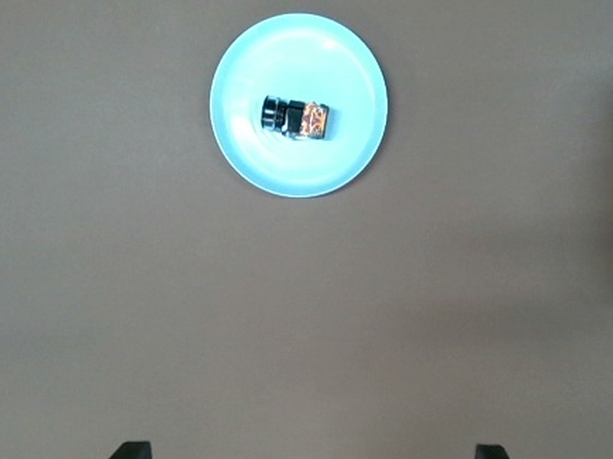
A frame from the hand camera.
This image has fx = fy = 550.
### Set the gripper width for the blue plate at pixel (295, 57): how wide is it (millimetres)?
184

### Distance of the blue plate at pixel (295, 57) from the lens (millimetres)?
566

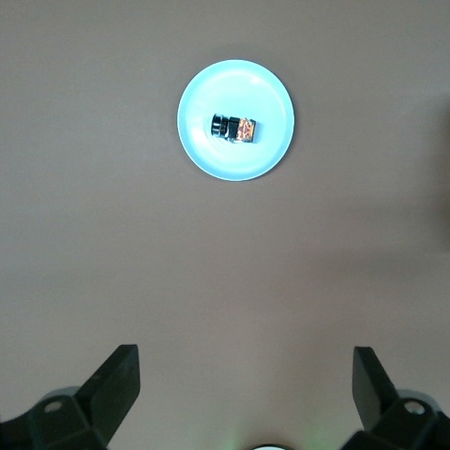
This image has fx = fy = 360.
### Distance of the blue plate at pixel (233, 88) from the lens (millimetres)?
573

